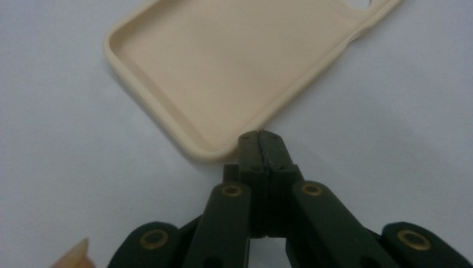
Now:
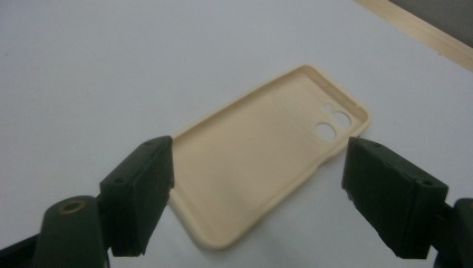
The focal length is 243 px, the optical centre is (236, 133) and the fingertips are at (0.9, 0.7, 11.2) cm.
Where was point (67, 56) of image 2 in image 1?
out of view
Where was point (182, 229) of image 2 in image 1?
[166, 140]
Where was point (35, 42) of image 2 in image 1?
out of view
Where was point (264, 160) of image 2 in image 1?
[271, 42]
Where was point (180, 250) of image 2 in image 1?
[167, 165]
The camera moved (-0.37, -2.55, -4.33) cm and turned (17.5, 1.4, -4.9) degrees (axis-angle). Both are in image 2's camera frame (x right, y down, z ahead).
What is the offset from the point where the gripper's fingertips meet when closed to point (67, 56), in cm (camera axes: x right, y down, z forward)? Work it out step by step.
Match in image 1: out of view, so can't triangulate
Estimated depth ≈ 21.0 cm
Right of the camera = (x - centre x) · depth / focal length = (67 - 236) · 21.0 / 243 = -14.6 cm
Down from the camera = (y - centre y) · depth / focal length = (56 - 133) · 21.0 / 243 = -6.7 cm
Offset = (right, down, depth) - fingertips = (-14.6, -6.7, 21.0) - (0.9, 0.7, 11.2) = (-15.5, -7.4, 9.8) cm
Between the fingers? no
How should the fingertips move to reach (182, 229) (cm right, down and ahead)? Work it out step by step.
Match in image 1: (166, 140)
Lens distortion: small
Without the rotation = (166, 140) rotated by (-17.5, -1.4, 4.9) degrees = (152, 211)
Parallax in x = 152 - 182 = -30 px
Pixels from centre = 152 - 236 = -84 px
Depth = (focal length · move right - pixels from centre · move ahead) / parallax = (243 · (-0.37) - (-84) · (-4.33)) / (-30) = (-89.91 - 363.72) / (-30) = -453.63 / (-30) = 15.1 cm
Right of the camera = (x - centre x) · depth / focal length = (182 - 236) · 15.1 / 243 = -3.4 cm
Down from the camera = (y - centre y) · depth / focal length = (229 - 133) · 15.1 / 243 = 6.0 cm
Offset = (right, down, depth) - fingertips = (-3.4, 6.0, 15.1) - (0.9, 0.7, 11.2) = (-4.3, 5.3, 3.9) cm
Between the fingers? no
